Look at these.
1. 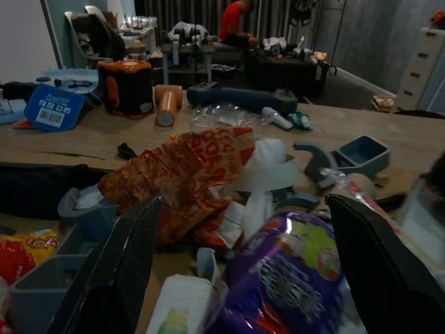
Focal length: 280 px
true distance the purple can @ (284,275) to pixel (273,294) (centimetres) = 1.3
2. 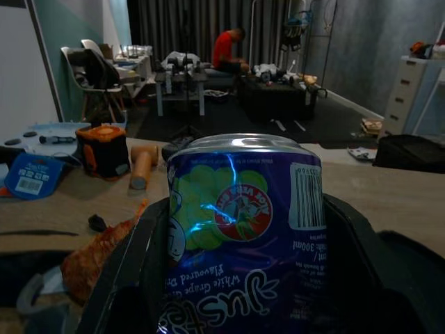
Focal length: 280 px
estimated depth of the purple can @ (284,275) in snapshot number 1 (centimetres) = 15.1
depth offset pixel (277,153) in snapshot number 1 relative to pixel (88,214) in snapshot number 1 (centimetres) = 6.4
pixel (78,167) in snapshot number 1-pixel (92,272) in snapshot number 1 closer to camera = pixel (92,272) in snapshot number 1
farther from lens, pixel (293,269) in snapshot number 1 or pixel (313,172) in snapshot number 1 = pixel (313,172) in snapshot number 1
